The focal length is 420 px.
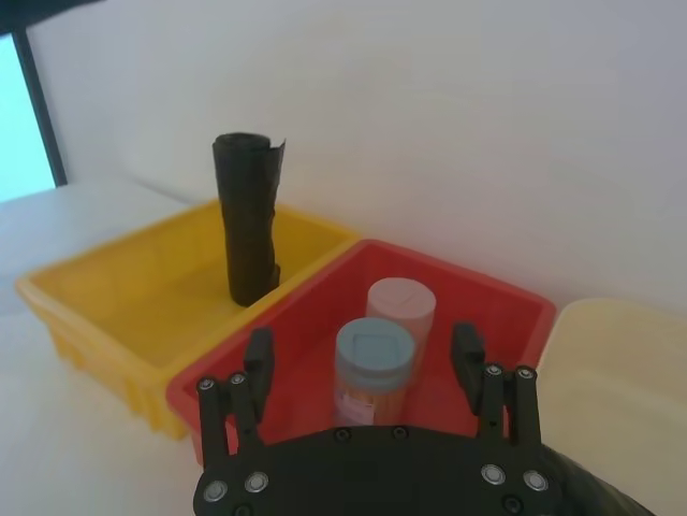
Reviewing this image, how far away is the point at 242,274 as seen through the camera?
0.388 meters

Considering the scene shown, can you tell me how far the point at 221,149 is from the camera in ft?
1.053

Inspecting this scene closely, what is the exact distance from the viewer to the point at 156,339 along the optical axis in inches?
14.54

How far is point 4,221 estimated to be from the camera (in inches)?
20.81

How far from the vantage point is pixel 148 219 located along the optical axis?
0.552m

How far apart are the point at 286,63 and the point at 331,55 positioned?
0.181ft

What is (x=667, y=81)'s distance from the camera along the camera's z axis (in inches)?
10.79

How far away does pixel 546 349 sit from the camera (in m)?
0.273

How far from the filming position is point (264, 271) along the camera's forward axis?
39.3cm

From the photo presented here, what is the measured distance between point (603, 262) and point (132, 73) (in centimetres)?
58.9

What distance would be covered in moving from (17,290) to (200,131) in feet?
0.962

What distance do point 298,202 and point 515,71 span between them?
26.1 cm

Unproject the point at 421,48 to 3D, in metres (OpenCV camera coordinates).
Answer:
(0.063, -0.174, 0.350)

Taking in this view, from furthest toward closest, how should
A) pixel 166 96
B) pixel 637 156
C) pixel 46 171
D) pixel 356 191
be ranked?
pixel 46 171, pixel 166 96, pixel 356 191, pixel 637 156

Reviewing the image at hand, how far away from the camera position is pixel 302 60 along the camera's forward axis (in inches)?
16.28

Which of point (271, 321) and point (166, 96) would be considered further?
point (166, 96)

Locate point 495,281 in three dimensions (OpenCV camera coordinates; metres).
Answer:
(0.125, 0.020, 0.352)

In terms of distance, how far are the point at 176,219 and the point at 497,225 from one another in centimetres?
30.6

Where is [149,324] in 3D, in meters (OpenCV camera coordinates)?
(-0.179, 0.061, 0.384)

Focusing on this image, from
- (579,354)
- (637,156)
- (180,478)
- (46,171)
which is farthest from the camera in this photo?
(46,171)

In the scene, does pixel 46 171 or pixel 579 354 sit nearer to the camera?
pixel 579 354

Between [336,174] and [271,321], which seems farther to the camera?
[336,174]

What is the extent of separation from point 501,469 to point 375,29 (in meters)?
0.361
